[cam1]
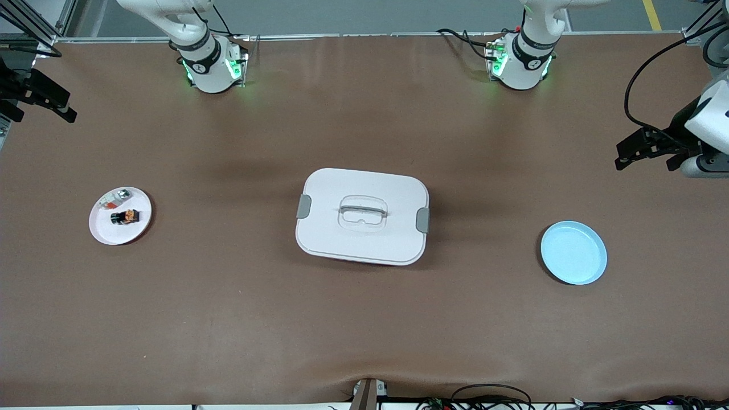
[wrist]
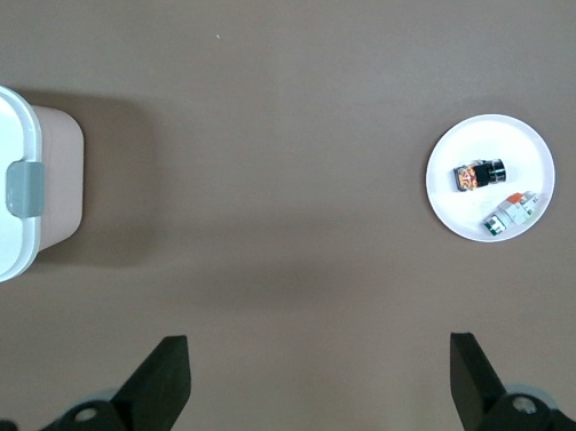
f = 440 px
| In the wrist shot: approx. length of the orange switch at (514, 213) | 8.1 cm. |
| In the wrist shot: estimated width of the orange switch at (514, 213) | 3.9 cm. |
